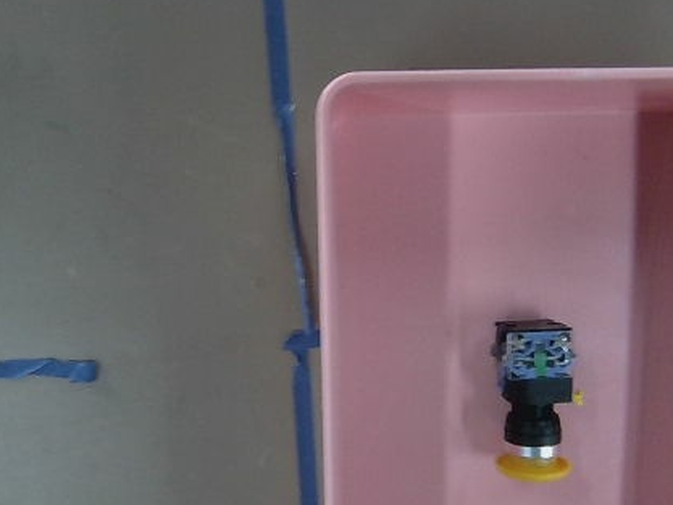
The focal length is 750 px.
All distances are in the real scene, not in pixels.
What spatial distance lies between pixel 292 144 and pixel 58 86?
0.372 feet

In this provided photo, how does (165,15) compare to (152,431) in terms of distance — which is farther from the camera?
(152,431)

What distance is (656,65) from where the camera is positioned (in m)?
0.378

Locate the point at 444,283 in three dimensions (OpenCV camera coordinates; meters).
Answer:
(0.055, 0.016, 0.380)

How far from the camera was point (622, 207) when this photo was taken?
384 millimetres

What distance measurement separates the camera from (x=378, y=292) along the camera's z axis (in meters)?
0.378

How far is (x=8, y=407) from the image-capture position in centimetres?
38.0

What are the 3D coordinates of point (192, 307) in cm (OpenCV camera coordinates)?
(-7.2, 2.8, 37.8)

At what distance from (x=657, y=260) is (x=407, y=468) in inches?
6.74

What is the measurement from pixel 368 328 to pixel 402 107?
111 millimetres

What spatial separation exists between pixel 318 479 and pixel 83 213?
18.1 cm

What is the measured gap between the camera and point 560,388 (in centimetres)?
36.0

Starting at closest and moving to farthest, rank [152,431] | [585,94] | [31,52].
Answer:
1. [585,94]
2. [31,52]
3. [152,431]

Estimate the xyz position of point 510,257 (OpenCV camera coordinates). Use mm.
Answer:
(89, 3, 382)

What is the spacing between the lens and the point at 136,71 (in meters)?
0.364

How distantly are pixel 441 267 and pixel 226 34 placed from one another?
0.154m

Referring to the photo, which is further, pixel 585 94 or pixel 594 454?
pixel 594 454

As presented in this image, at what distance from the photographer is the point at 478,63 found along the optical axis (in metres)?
0.371

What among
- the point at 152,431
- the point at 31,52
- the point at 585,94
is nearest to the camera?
the point at 585,94

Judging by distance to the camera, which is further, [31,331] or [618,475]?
[618,475]

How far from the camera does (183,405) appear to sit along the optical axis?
1.261 ft

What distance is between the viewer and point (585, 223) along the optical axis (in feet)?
1.258

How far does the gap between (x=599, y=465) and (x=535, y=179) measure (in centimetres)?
16.1
